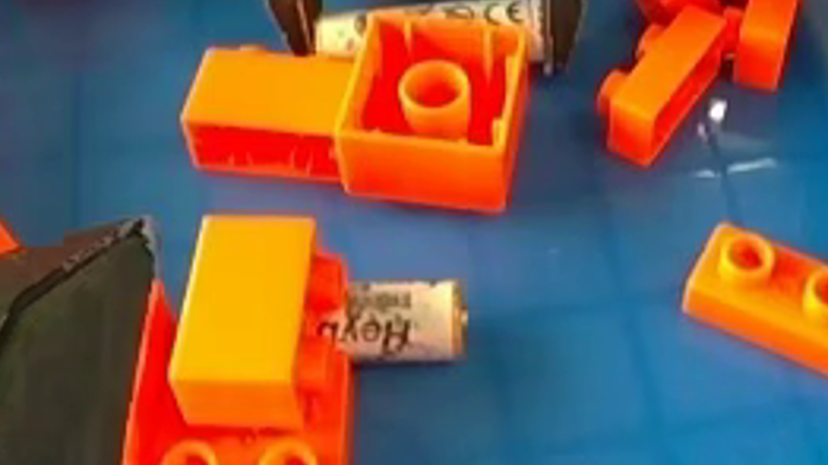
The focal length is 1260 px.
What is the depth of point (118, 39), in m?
0.266
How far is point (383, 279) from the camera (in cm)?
22.8
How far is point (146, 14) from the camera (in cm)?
27.0
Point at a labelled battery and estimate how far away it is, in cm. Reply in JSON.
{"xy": [393, 321], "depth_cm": 21.0}
